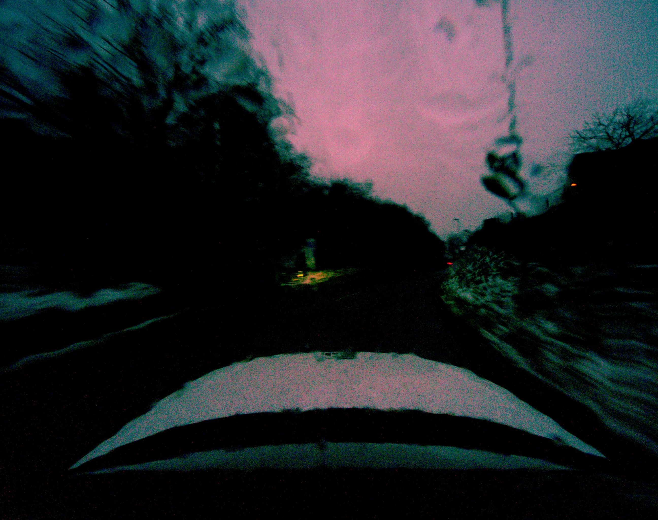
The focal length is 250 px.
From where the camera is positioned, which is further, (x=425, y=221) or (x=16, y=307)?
(x=425, y=221)

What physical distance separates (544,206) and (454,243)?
1061 inches

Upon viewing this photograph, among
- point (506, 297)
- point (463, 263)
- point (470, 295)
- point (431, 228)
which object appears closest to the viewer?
point (506, 297)

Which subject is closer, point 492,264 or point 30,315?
point 30,315

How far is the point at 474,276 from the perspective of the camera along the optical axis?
11.1 meters

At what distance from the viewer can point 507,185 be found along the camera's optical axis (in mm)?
5796

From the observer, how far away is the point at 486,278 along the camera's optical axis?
897 cm

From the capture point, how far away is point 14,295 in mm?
5130

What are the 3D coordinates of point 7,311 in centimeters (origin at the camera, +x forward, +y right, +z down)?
(460, -608, 98)

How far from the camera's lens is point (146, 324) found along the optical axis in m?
5.94

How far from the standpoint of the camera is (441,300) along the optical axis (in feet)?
26.0

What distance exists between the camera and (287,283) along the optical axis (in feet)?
51.8

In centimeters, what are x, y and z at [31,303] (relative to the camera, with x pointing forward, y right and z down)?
(507, -622, 91)

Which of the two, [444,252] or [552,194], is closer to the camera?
[552,194]

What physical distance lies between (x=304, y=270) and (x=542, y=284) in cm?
1140

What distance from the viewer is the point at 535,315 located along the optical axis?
4.63 m

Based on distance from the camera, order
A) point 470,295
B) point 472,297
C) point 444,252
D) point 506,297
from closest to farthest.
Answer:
1. point 506,297
2. point 472,297
3. point 470,295
4. point 444,252

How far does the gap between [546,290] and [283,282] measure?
510 inches

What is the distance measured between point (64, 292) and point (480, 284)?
40.2 ft

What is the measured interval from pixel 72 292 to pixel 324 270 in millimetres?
12876

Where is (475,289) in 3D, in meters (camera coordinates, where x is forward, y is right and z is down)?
(8.56, 4.94, 1.05)

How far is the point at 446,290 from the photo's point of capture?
9.53 m

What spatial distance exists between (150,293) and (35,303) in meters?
3.12
